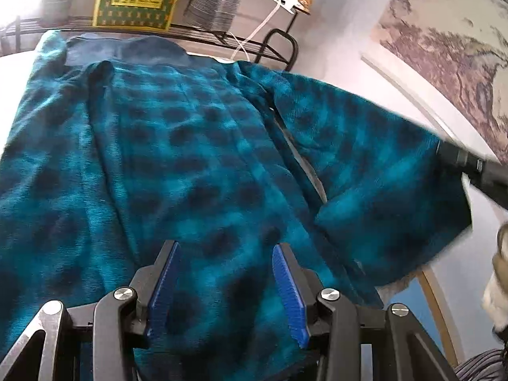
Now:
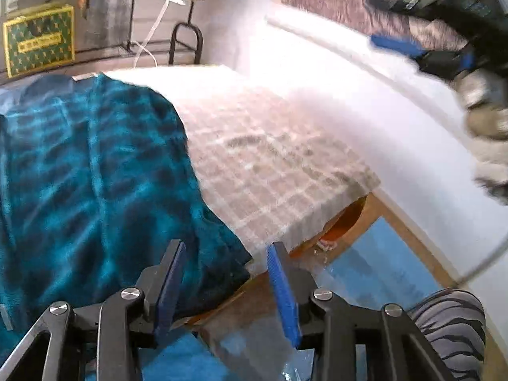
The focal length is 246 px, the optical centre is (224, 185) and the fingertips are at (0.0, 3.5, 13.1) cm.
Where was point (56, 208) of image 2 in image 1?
[191, 212]
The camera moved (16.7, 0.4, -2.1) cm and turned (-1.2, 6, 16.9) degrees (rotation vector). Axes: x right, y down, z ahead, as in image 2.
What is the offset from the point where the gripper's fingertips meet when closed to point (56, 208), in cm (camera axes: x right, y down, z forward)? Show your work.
Same point in image 1: (191, 212)
Lens distortion: too large to triangulate
Depth: about 25.5 cm
Right of the camera: about -21.0 cm
Down from the camera: about 3.0 cm
Offset = (right, down, depth) - fingertips = (-21.0, 3.0, 25.5) - (0.0, 3.5, 13.1) = (-21.0, -0.5, 12.4) cm
Between the fingers? no
